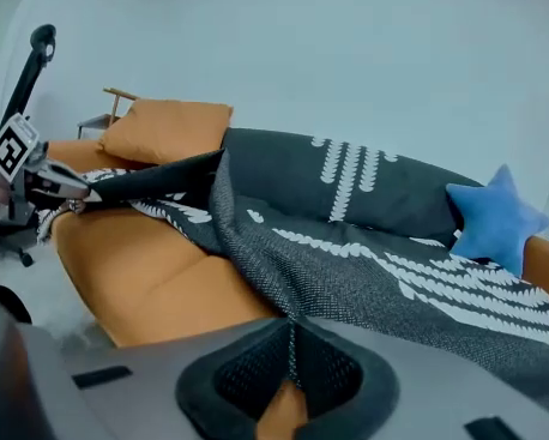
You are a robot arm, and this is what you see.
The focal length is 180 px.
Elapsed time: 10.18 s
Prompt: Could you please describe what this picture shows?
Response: A close-up view from a gripper shows a sofa against a pale wall, with cushions and a patterned throw on it, and another gripper-like device at the left.

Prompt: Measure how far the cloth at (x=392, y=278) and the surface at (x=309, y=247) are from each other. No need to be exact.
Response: 13 centimetres.

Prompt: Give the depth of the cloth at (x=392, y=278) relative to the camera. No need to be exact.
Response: 20 centimetres.

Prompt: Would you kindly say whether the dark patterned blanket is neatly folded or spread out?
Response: The blanket is spread out over the sofa, with some creases in it.

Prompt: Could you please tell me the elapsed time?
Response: 10.18 s

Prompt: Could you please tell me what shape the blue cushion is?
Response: The blue cushion is shaped like a star.

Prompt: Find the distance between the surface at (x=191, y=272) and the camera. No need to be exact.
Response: 21 centimetres.

